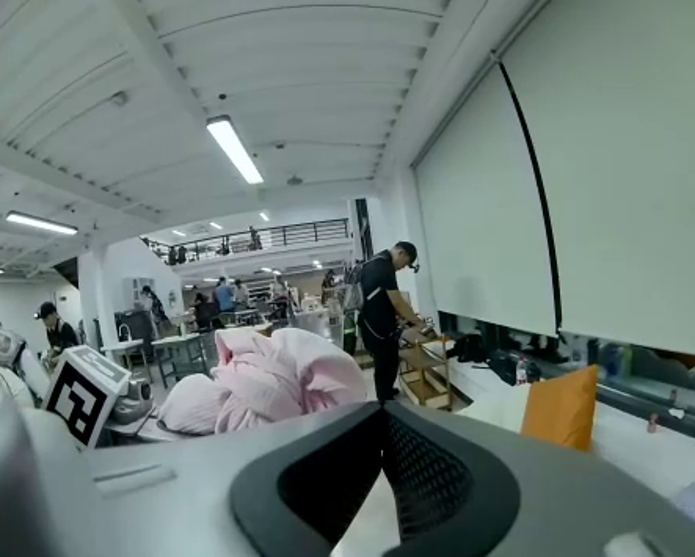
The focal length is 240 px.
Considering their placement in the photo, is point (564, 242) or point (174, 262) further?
point (174, 262)

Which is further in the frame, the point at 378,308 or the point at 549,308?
the point at 378,308

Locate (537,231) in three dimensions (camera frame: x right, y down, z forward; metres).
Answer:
(1.075, -0.294, 1.099)

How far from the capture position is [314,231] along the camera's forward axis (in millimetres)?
5080

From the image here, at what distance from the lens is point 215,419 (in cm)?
18.7

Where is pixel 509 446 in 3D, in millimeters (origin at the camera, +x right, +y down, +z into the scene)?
(53, 57, 57)

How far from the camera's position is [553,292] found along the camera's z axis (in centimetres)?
102.5

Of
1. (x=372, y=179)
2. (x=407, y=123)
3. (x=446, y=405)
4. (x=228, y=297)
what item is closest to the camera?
(x=446, y=405)

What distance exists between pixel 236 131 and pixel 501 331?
2.879 meters

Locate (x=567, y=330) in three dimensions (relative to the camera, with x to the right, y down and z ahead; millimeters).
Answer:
(1179, 267, 940)

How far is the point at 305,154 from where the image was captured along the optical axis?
115.15 inches

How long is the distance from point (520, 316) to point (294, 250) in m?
4.424

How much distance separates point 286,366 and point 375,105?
262.8 centimetres

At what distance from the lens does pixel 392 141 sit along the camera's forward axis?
2.632 metres

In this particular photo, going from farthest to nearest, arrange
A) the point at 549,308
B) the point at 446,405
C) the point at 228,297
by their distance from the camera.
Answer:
the point at 228,297, the point at 446,405, the point at 549,308

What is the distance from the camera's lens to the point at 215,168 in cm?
287.9

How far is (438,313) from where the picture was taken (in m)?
2.770

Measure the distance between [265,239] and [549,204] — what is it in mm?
5041

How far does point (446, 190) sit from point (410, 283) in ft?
4.224

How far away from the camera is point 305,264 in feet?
16.461

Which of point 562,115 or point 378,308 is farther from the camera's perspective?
point 378,308

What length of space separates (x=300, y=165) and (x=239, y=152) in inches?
47.76

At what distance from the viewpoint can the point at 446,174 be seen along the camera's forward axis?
2.071m
